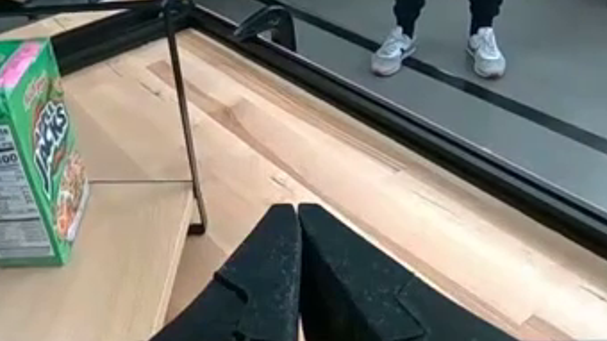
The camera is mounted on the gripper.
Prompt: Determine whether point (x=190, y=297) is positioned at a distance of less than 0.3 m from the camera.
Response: No.

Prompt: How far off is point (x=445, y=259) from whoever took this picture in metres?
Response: The estimated depth of point (x=445, y=259) from the camera is 0.408 m.

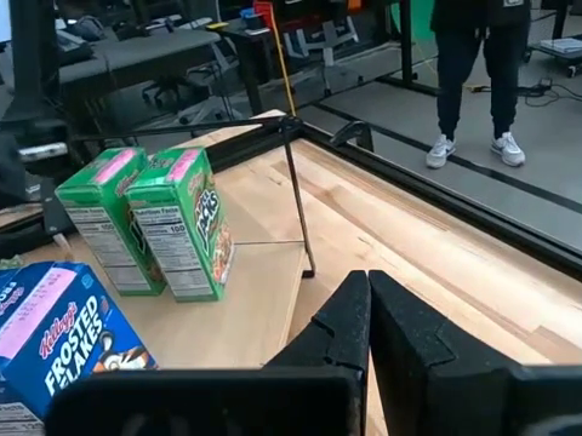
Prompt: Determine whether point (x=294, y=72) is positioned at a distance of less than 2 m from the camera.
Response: No.

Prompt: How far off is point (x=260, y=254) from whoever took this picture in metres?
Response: The estimated depth of point (x=260, y=254) from the camera is 0.412 m.

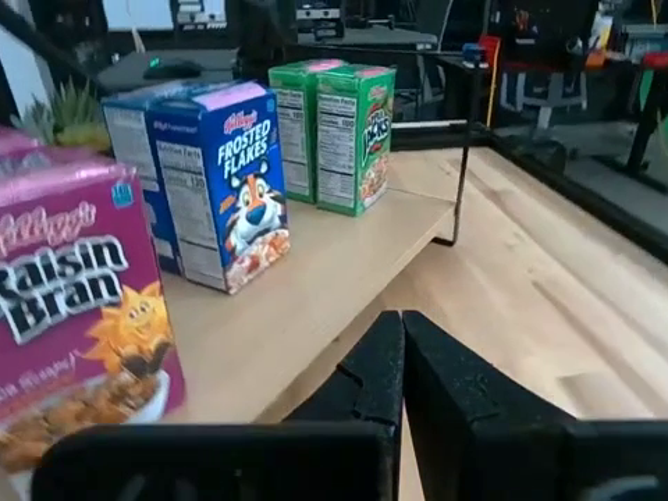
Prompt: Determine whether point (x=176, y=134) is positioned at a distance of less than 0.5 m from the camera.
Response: Yes.

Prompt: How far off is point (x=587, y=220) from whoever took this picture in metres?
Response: The estimated depth of point (x=587, y=220) from the camera is 0.504 m.

